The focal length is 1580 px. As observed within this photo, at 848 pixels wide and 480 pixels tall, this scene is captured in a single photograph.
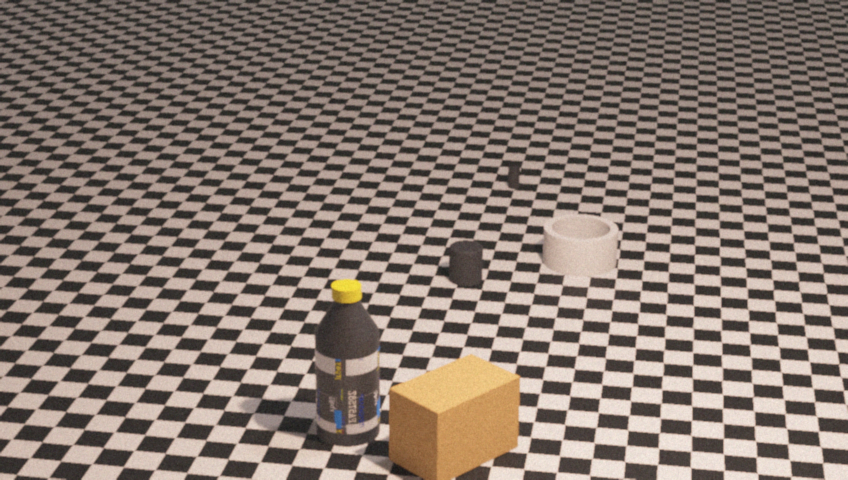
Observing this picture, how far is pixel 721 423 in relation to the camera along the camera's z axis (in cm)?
167.4

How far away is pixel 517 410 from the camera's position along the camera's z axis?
160.6 cm

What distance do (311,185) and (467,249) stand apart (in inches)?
16.39

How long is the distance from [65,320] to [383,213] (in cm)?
51.7

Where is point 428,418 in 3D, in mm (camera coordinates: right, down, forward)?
(4, 173, 1533)

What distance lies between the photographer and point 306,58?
2959 millimetres

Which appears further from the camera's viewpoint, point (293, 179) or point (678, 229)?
point (293, 179)

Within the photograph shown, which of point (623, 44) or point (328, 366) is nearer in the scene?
point (328, 366)

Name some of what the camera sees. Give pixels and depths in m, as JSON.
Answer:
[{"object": "cylinder", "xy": [465, 263], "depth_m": 1.985}]

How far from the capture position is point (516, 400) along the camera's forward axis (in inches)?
63.00

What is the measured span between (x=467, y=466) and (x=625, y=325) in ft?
1.297

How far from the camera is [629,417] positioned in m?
1.684

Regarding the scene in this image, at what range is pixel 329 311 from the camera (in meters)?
1.593

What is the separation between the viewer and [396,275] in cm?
202.8

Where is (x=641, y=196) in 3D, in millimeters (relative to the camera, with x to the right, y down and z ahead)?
(316, -63, 2299)

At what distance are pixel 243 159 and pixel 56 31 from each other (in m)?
0.872

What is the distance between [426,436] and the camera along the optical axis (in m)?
1.543
